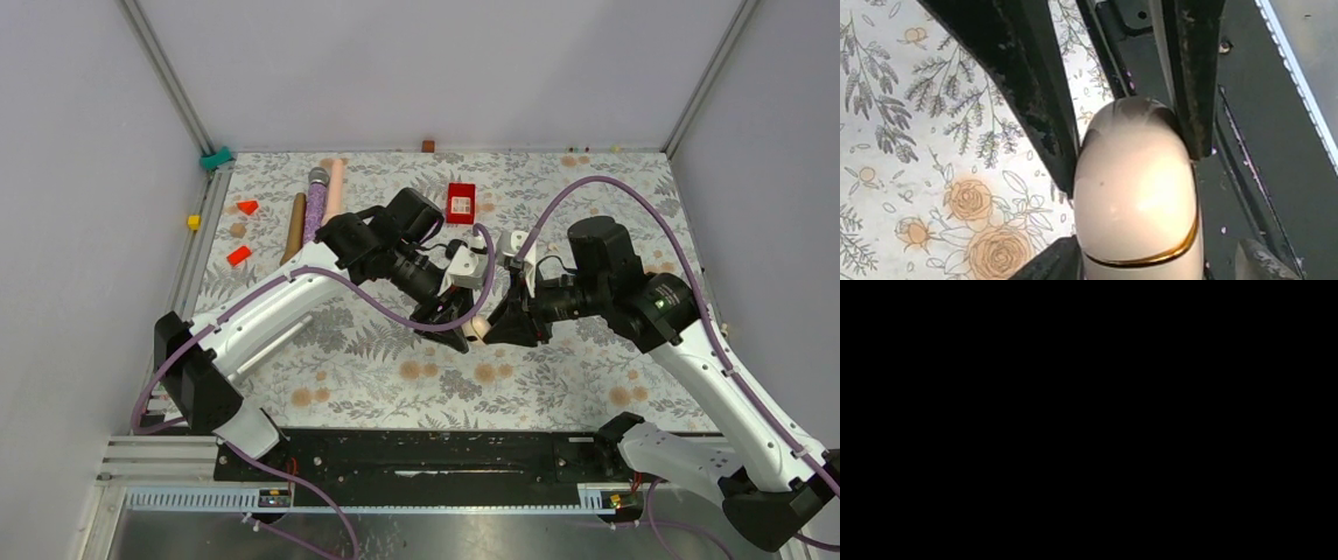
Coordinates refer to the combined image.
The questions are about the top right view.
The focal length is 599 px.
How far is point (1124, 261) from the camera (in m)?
0.105
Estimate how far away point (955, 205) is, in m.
0.380
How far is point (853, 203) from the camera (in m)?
0.368
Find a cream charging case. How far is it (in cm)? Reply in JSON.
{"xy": [1137, 215], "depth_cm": 10.4}
